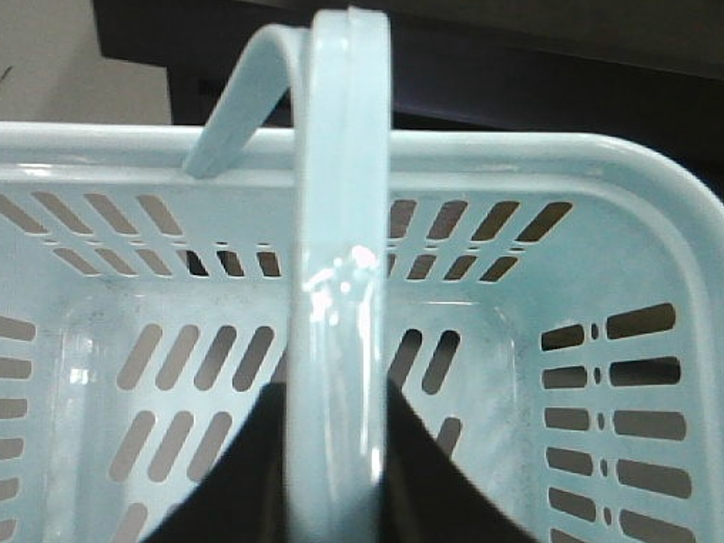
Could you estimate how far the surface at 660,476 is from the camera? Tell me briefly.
9.3 in.
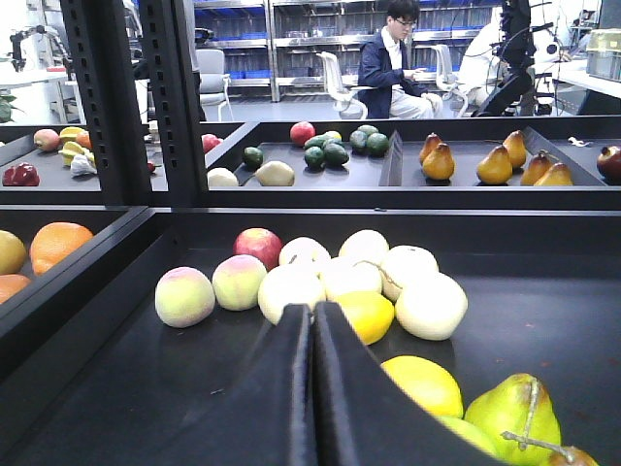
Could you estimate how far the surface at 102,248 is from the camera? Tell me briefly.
28.5 in.
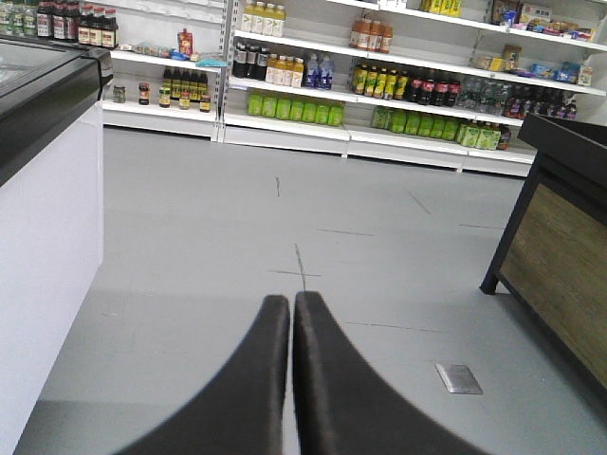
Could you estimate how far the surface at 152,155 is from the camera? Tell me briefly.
106.9 in.
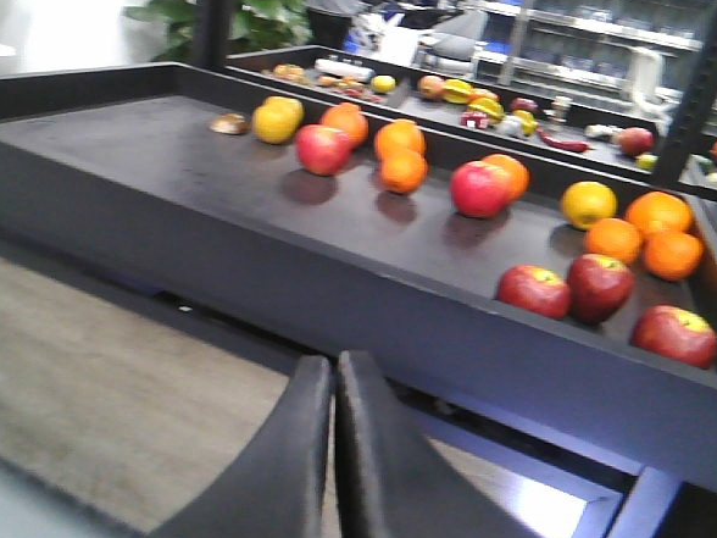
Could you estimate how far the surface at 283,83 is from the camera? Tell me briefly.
56.8 in.
